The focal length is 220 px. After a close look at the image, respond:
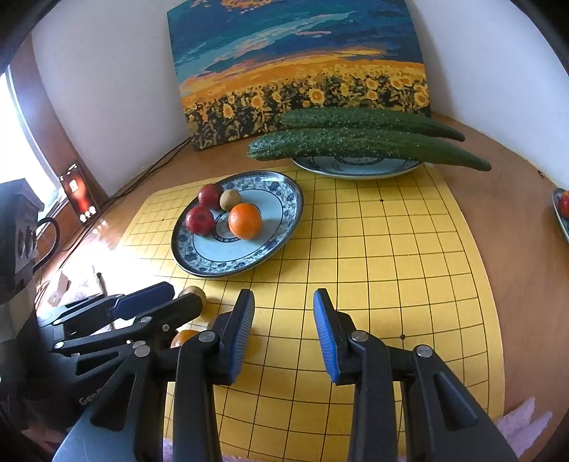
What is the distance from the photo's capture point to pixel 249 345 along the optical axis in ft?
0.476

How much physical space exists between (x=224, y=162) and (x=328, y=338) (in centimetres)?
34.6

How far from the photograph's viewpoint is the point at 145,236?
26.7 centimetres

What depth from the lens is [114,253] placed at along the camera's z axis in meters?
0.267

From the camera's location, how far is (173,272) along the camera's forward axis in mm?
210

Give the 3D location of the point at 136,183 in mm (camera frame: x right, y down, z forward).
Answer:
(-363, -135, 433)

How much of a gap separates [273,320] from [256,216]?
9.0 cm

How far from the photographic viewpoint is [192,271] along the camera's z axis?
0.183 m

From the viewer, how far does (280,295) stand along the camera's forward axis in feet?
0.547

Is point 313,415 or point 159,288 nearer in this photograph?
point 313,415

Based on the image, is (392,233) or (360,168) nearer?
(392,233)

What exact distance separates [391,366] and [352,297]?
0.091 meters

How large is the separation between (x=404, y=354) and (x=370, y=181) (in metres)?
0.201

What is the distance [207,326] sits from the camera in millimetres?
160

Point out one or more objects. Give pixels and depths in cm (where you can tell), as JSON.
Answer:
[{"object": "blue-patterned plate", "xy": [284, 227], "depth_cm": 20.2}, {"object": "phone", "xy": [77, 193]}]

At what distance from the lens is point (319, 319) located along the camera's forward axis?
0.094m

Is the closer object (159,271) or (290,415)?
(290,415)

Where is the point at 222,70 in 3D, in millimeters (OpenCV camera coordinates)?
(-121, -327, 320)
